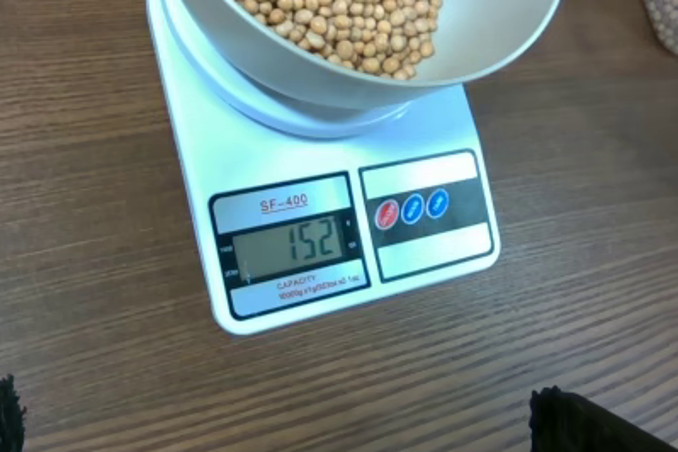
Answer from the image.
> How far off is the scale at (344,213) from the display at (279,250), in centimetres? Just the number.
3.6
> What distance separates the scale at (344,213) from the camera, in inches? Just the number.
10.1
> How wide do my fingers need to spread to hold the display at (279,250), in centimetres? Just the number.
2.0
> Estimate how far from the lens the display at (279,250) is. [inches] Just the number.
9.7
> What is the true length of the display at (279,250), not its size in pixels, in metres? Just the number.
0.049
